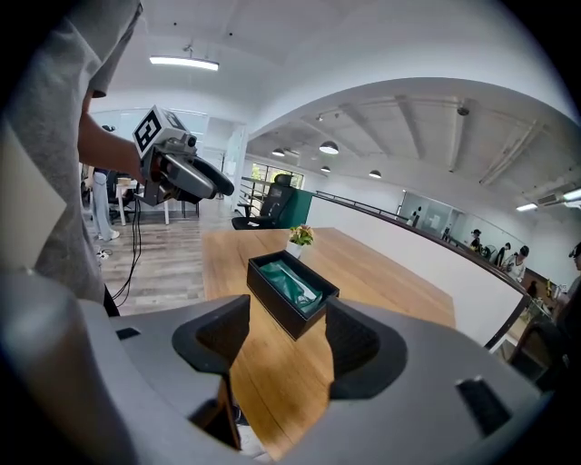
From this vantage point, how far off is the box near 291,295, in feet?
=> 0.9
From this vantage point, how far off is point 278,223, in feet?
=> 6.3
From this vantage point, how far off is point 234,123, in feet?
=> 9.6
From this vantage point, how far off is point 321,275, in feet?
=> 1.7
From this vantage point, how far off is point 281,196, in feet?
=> 6.0
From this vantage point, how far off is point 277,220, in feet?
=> 6.0
